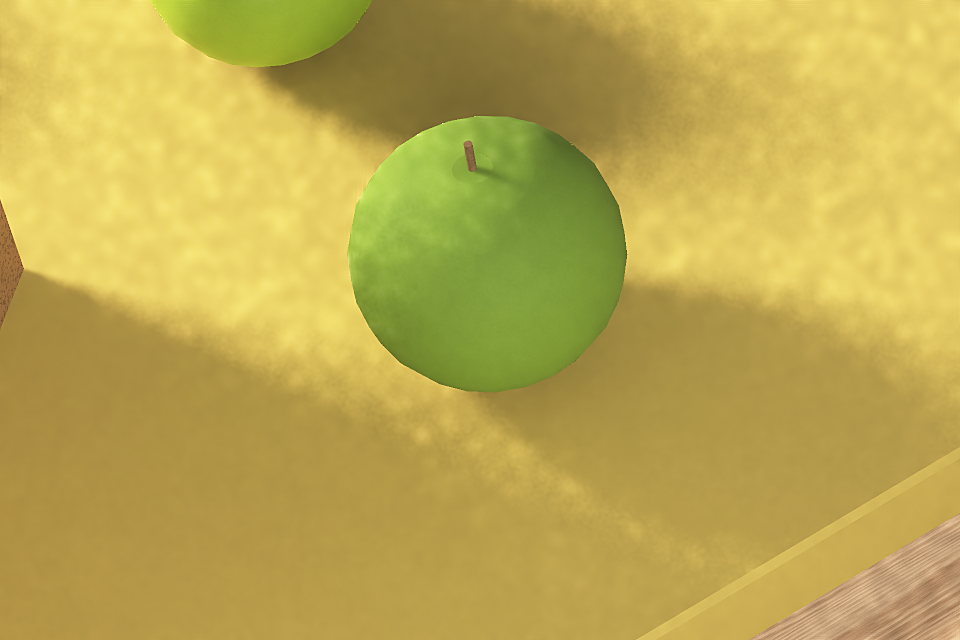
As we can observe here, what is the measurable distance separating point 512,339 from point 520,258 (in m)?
0.02

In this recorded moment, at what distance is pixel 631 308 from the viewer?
3.262 feet

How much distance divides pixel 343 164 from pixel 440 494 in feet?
0.44

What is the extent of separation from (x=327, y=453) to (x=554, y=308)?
0.283 ft

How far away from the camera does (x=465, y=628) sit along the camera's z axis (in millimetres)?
929

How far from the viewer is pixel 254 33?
3.393 ft

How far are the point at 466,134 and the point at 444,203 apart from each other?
2.6 cm

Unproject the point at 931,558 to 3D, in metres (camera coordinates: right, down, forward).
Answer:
(0.263, 0.139, 1.959)

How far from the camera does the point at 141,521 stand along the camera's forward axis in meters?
0.96

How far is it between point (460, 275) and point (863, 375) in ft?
0.41

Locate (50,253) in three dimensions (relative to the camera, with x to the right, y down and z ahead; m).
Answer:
(-0.132, -0.020, 1.035)

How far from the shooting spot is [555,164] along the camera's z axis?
37.10 inches

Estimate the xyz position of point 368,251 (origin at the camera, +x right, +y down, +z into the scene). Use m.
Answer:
(-0.031, -0.019, 0.945)

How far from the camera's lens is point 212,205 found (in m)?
1.04

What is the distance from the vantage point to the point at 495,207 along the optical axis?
3.050ft

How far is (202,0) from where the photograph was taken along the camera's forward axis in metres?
1.03

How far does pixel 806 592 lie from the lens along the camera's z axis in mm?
950

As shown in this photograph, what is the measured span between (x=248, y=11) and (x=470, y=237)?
0.14 meters
